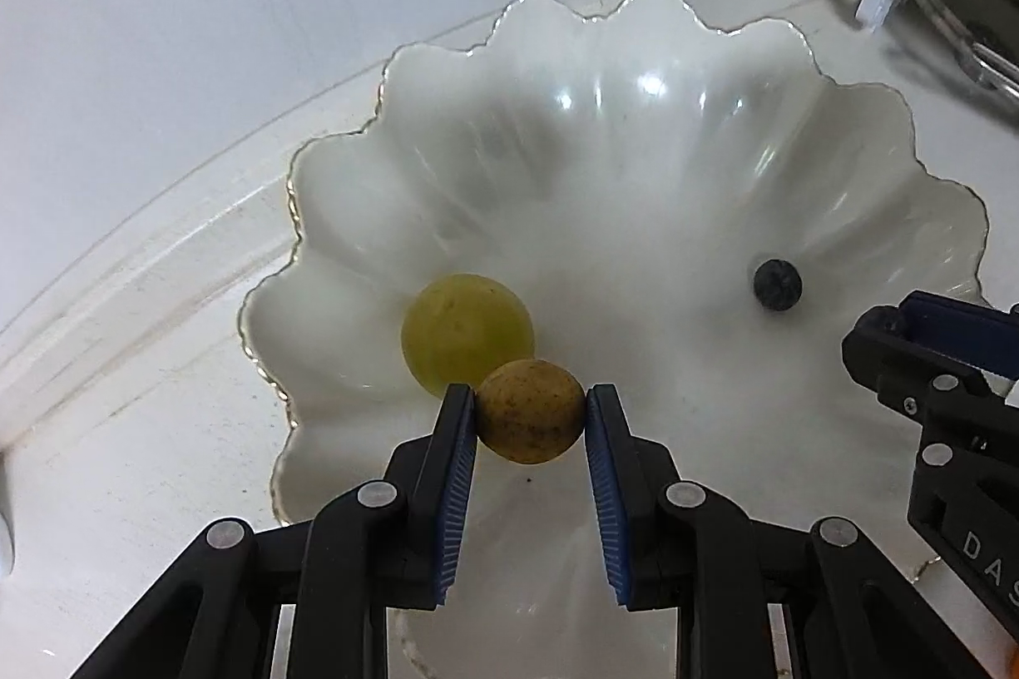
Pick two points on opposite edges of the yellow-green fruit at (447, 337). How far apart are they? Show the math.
Real span ≈ 4.4 cm
Opposite edges: (405, 361), (518, 298)
Apparent span = √((518 - 405)² + (361 - 298)²) = 129 px
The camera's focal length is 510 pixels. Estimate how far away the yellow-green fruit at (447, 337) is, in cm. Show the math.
Distance = focal length × real span / apparent span = 510 × 4.4 / 129 = 17.4 cm
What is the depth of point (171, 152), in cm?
17.6
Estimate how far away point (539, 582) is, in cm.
14.4
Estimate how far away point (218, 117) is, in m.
0.180
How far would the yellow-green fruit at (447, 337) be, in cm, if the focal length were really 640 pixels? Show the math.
Distance = focal length × real span / apparent span = 640 × 4.4 / 129 = 21.8 cm
